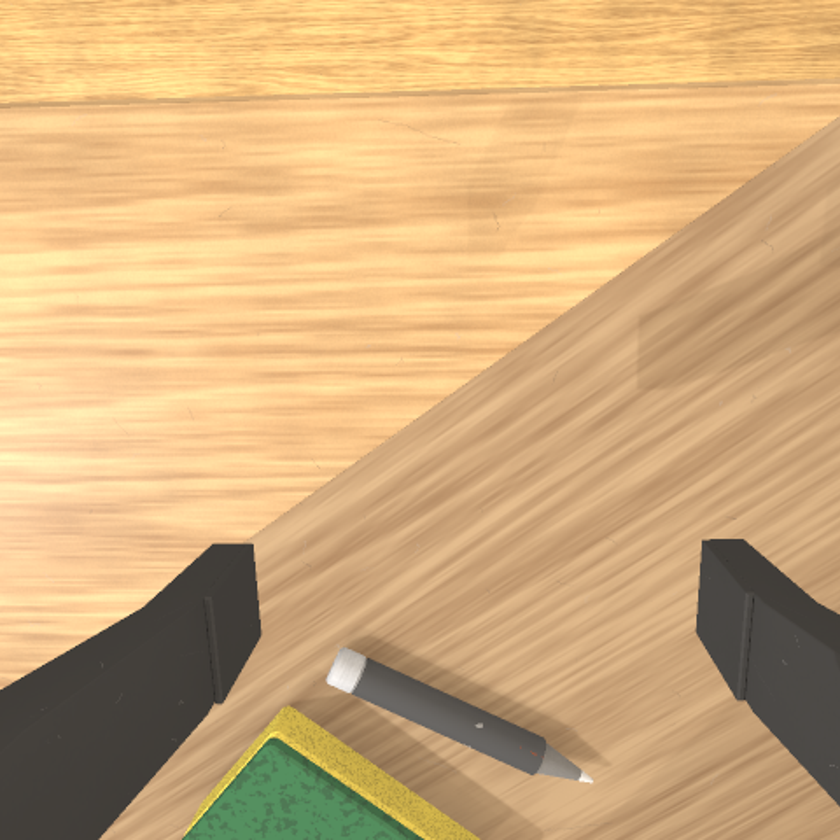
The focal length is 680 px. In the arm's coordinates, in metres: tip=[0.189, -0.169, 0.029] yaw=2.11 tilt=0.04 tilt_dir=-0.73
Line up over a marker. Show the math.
Marker: pixel (448, 716)
Where the gripper would land: (485, 459)
Error right in the picture ~ -0.014 m
Error up in the picture ~ -0.093 m
Picture right, in the arm's axes = (cos(yaw), sin(yaw)) = (cos(2.11), sin(2.11)) = (-0.513, 0.858)
Picture up, in the arm's axes = (-sin(yaw), cos(yaw)) = (-0.858, -0.513)
Move = error right * picture right + error up * picture up = -0.014 * (-0.513, 0.858) + (-0.093) * (-0.858, -0.513) = (0.087, 0.036) m
New position = tip + move = (0.189, -0.169) + (0.087, 0.036) = (0.276, -0.133) m
Distance to move = sqrt(0.087**2 + 0.036**2) = 0.094 m
Lined up before moving (within 0.02 m)? 0.094 >= 0.02, so no
